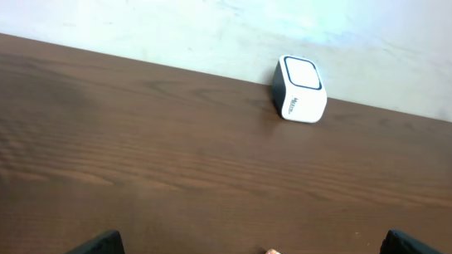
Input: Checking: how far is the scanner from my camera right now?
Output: 48.7 cm
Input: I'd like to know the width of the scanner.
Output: 11.8 cm
